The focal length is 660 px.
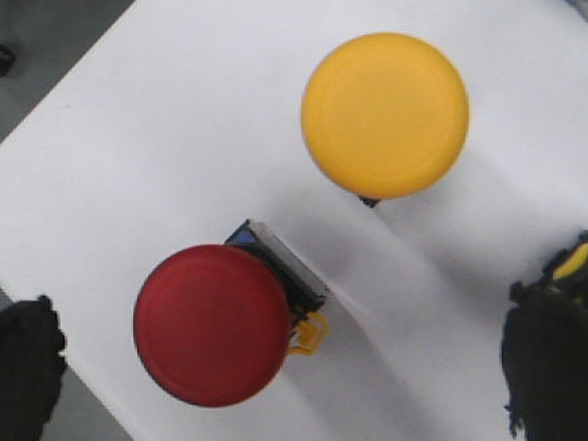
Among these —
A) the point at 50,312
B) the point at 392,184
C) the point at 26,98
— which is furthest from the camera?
the point at 26,98

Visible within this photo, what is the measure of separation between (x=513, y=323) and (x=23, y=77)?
1.069m

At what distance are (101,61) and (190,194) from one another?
0.193 ft

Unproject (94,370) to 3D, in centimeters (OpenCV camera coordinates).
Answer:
(-7.2, 5.4, 24.0)

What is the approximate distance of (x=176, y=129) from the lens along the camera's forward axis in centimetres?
23.3

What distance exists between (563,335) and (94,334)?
0.185m

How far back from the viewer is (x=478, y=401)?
22.1 centimetres

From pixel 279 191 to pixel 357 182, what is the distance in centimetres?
8.1

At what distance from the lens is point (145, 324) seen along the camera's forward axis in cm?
15.8

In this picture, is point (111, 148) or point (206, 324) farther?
point (111, 148)

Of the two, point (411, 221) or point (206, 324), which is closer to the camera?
point (206, 324)

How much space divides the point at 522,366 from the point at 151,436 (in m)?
0.167

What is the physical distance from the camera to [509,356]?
111mm

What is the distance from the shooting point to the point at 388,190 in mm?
150

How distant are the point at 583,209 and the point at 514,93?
4.3 centimetres

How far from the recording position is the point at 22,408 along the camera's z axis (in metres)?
0.091

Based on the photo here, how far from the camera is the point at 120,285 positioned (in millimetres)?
238

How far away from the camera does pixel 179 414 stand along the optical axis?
236mm

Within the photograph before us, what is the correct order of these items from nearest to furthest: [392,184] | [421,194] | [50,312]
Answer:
1. [50,312]
2. [392,184]
3. [421,194]

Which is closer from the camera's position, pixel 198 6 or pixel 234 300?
pixel 234 300

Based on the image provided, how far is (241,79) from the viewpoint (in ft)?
0.752

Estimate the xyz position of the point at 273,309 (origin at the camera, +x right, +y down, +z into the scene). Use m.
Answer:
(-0.005, 0.021, 0.155)

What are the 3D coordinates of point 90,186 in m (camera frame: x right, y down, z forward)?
(-0.074, -0.013, 0.239)
